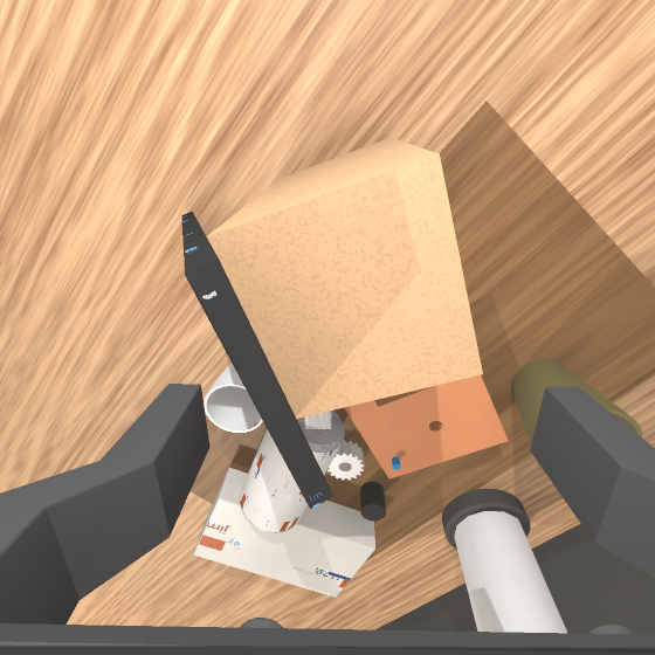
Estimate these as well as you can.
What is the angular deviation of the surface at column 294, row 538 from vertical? 90 degrees.
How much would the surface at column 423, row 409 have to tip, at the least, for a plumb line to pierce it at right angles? 0 degrees.
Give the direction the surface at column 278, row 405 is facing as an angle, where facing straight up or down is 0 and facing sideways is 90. 24 degrees.
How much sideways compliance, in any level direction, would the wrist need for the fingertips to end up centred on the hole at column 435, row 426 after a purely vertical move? 18.0 centimetres.
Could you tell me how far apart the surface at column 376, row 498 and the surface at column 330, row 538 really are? 6.4 centimetres.
